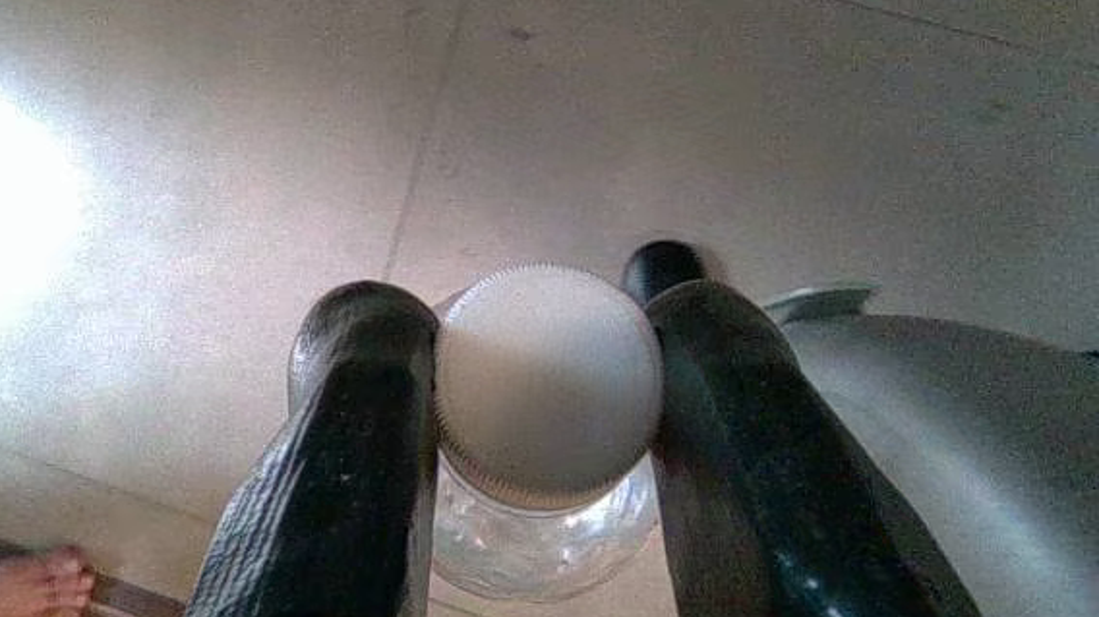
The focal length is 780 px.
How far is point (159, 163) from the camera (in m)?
0.690
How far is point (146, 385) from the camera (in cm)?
70.5
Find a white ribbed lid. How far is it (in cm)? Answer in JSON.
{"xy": [546, 354], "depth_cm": 9.0}
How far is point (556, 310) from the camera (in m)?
0.093
